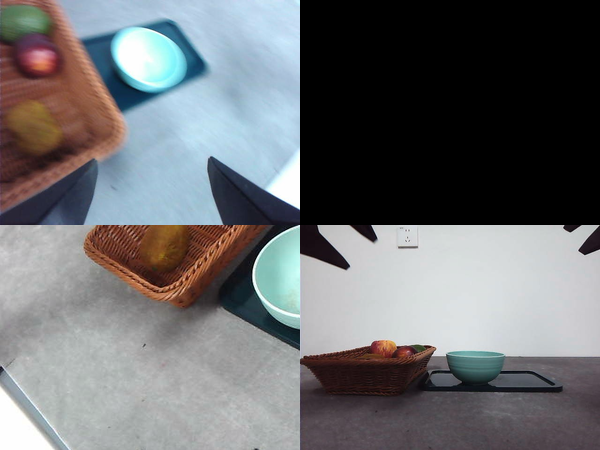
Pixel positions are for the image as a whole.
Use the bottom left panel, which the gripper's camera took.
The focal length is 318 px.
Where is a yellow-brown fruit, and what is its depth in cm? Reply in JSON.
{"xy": [165, 242], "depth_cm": 40.1}
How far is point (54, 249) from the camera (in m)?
0.554
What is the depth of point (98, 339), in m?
0.437
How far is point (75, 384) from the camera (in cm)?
41.5
